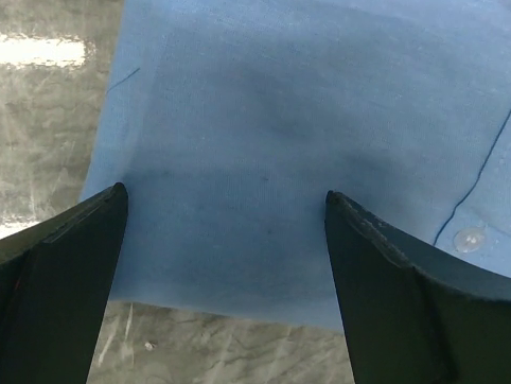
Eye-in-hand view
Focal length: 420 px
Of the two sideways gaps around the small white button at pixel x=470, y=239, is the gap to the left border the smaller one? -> No.
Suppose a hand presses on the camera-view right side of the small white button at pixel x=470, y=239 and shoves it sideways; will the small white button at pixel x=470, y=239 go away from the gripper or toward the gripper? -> Toward the gripper.
